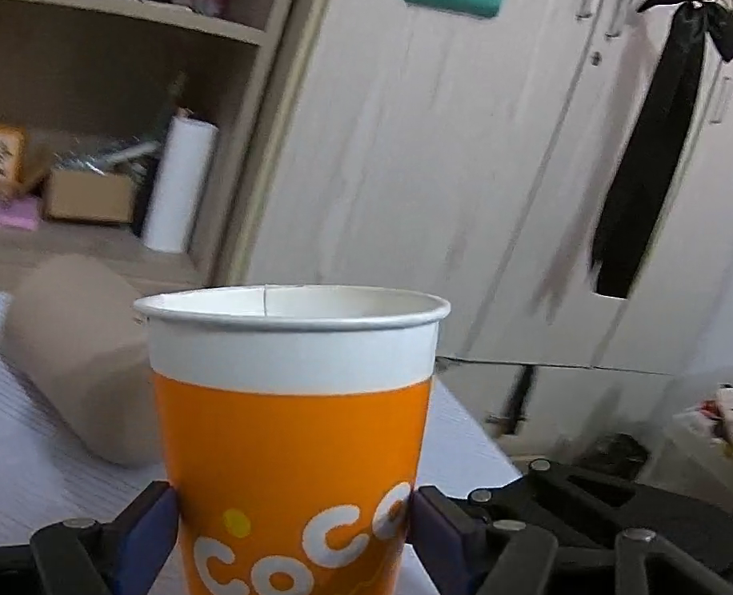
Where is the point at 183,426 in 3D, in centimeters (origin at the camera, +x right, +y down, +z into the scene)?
(-3.9, 2.7, 12.2)

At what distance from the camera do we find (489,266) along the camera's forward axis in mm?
861

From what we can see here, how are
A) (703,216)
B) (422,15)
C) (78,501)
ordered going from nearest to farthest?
1. (78,501)
2. (422,15)
3. (703,216)

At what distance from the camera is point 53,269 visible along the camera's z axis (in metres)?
0.283

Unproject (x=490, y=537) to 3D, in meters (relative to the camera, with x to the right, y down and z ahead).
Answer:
(0.024, 0.044, 0.105)

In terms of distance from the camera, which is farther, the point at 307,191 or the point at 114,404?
the point at 307,191

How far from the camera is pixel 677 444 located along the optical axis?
3.116ft

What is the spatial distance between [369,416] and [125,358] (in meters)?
0.170

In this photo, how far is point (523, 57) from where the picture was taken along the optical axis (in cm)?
72.3

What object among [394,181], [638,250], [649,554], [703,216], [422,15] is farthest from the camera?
[703,216]

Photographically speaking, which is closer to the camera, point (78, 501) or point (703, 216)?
point (78, 501)

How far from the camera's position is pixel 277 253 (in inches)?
27.81

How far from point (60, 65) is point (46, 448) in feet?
2.429

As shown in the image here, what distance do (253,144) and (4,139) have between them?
0.370 metres

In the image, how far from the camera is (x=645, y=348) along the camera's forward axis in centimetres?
119.7

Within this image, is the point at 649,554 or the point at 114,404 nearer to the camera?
the point at 649,554

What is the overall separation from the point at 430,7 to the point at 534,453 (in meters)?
0.885

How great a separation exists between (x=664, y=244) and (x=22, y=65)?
115.7cm

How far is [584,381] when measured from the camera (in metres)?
1.139

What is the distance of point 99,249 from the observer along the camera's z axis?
0.711 metres

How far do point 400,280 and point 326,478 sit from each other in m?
0.690

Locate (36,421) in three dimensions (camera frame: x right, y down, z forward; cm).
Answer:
(-17.2, 6.3, 27.4)

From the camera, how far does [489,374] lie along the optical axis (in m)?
0.978
